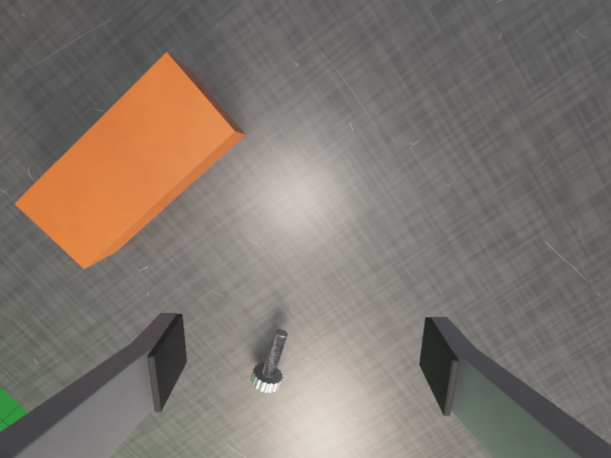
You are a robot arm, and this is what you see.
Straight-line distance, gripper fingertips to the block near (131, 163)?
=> 145 millimetres from the fingertips.
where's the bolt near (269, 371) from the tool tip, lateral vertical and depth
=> Estimate: 27 millimetres left, 94 millimetres down and 95 millimetres forward.
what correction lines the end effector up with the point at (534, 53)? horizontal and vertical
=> Shift 151 millimetres right and 132 millimetres up.
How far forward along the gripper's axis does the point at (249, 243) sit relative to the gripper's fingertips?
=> 117 millimetres more.
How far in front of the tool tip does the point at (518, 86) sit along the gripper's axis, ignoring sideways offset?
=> The point at (518, 86) is 125 millimetres ahead.
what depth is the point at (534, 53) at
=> Around 222 millimetres.
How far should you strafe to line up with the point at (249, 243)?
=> About 41 millimetres left, I think.
